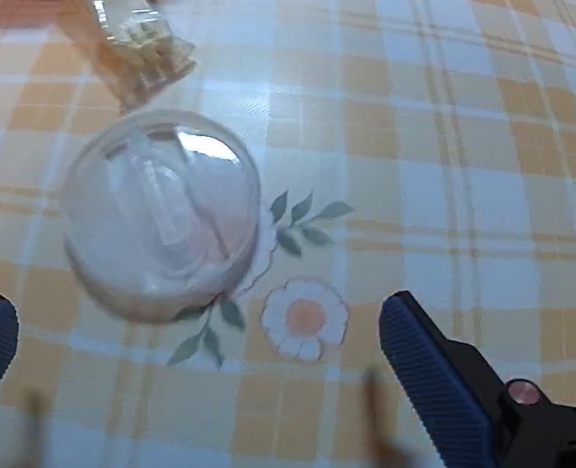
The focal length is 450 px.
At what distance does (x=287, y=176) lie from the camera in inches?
6.14

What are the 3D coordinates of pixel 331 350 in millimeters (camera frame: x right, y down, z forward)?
(14, 36, 136)

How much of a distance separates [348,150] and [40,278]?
116 mm

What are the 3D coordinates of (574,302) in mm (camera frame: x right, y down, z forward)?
(112, 30, 149)

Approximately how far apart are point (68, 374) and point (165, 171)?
7.6cm

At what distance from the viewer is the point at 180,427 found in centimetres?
12.3

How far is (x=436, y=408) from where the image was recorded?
90mm

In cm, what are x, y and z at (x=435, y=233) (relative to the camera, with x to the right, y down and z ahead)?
(5.2, 0.1, 15.3)

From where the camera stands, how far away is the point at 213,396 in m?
0.128

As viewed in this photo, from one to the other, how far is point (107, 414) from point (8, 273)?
0.059 m

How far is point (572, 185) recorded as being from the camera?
0.548 feet

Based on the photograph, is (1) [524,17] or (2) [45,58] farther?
(1) [524,17]

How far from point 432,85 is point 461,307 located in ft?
0.300

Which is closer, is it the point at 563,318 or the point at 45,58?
the point at 563,318

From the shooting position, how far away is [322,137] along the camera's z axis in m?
0.163

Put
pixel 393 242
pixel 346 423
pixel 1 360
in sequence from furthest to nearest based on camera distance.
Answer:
pixel 393 242, pixel 346 423, pixel 1 360

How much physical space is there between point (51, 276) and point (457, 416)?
12.5 cm

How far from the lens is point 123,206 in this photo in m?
0.146

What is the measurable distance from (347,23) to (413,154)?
7.0 centimetres

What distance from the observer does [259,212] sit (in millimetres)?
150

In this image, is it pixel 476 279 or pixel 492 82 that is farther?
pixel 492 82

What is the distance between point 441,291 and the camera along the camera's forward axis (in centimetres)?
14.6

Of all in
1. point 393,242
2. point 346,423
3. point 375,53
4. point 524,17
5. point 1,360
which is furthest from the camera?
point 524,17
